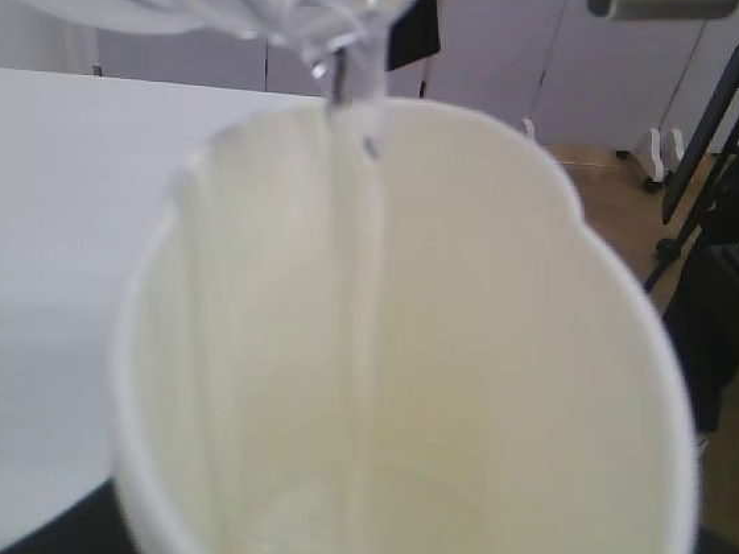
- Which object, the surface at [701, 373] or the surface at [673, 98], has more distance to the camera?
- I'd go with the surface at [673, 98].
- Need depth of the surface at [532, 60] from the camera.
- The surface at [532, 60] sits about 176.4cm away.
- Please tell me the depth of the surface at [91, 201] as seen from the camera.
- The surface at [91, 201] sits about 34.5cm away.
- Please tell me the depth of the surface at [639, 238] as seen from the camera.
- I'd estimate 176.5cm.
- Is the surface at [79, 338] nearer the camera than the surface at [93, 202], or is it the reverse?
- The surface at [79, 338] is in front.
